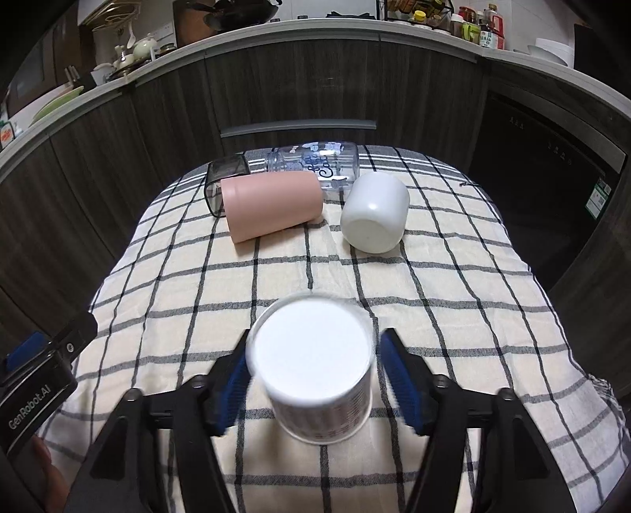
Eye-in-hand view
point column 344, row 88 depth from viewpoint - 25.0 inches.
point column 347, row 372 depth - 3.3 inches.
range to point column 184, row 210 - 12.7 inches.
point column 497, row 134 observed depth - 21.3 inches.
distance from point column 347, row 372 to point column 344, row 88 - 33.5 inches.
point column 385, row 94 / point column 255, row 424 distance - 35.5 inches.
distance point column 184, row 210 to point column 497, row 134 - 35.2 inches.
